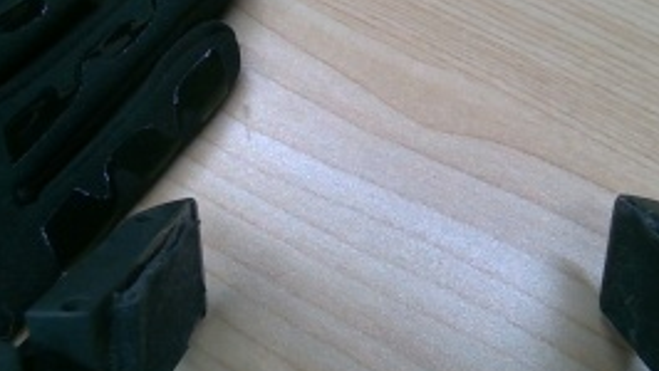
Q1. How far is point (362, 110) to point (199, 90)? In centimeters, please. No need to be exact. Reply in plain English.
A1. roughly 4 cm

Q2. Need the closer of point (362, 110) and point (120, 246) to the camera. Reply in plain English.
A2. That would be point (120, 246).

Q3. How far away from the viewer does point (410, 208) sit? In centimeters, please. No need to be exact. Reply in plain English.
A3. It's roughly 11 cm from the lens.

